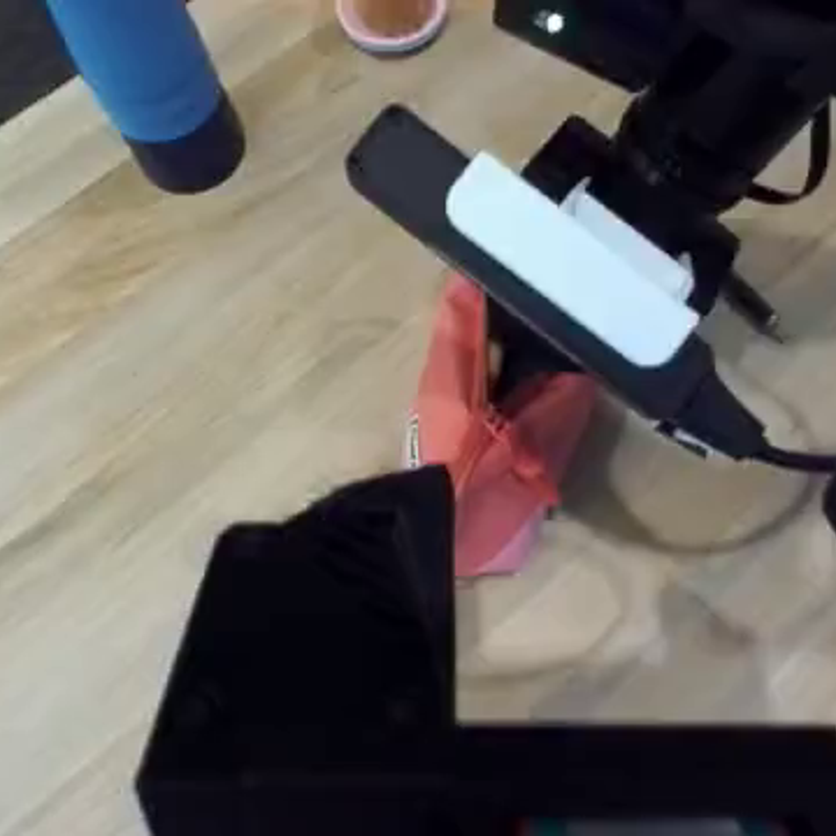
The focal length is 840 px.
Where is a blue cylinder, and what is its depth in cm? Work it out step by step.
Location: (133, 38)
Endpoints: (102, 107), (208, 54)
Span in the image = √((208 − 102)² + (107 − 54)²) = 119 px
Real span ≈ 7.1 cm
Depth = focal length × real span / span in the image = 840 × 7.1 / 119 = 50.1 cm
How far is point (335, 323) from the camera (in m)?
0.545
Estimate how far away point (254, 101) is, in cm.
60.4
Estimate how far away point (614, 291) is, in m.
0.252
